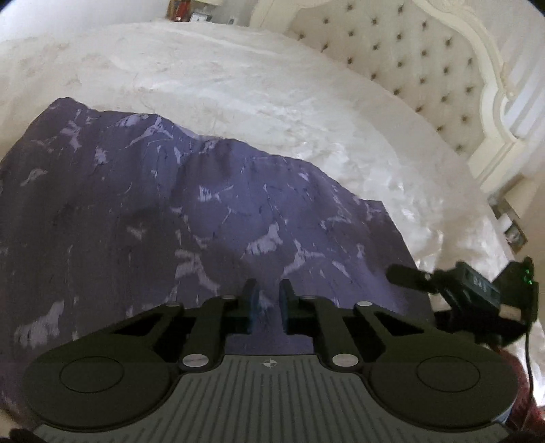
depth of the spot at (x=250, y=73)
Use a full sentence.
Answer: The spot at (x=250, y=73) lies at roughly 0.499m from the camera.
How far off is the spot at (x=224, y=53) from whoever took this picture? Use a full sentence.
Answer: From where the picture was taken, the spot at (x=224, y=53) is about 0.534m away.
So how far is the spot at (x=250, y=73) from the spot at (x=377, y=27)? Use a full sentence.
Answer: The distance from the spot at (x=250, y=73) to the spot at (x=377, y=27) is 1.002m.
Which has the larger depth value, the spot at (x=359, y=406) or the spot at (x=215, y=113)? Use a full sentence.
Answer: Of the spot at (x=359, y=406) and the spot at (x=215, y=113), the one with the larger depth is the spot at (x=215, y=113).
